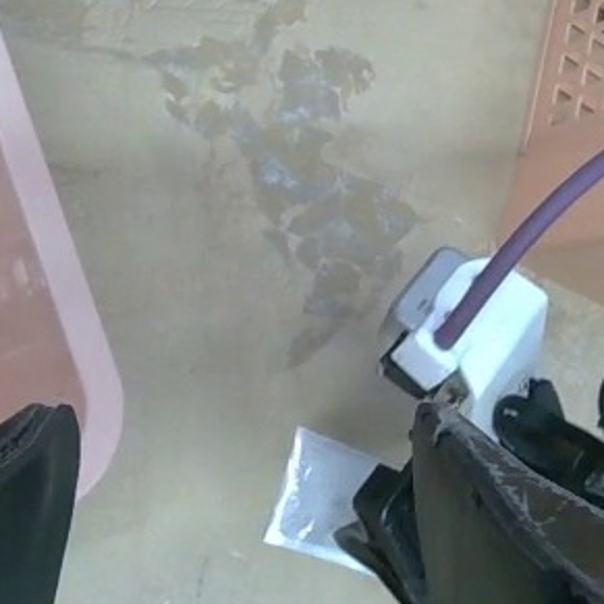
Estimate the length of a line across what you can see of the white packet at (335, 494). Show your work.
True span ≈ 5.8 cm
Endpoints: (317, 555), (350, 446)
Span in the image = √((350 − 317)² + (555 − 446)²) = 114 px
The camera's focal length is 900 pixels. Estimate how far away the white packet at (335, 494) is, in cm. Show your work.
Depth = focal length × true span / span in the image = 900 × 5.8 / 114 = 45.8 cm
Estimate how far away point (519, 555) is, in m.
0.084
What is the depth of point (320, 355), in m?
0.464
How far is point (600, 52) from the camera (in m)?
0.516
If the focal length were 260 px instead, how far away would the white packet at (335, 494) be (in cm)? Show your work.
Depth = focal length × true span / span in the image = 260 × 5.8 / 114 = 13.2 cm
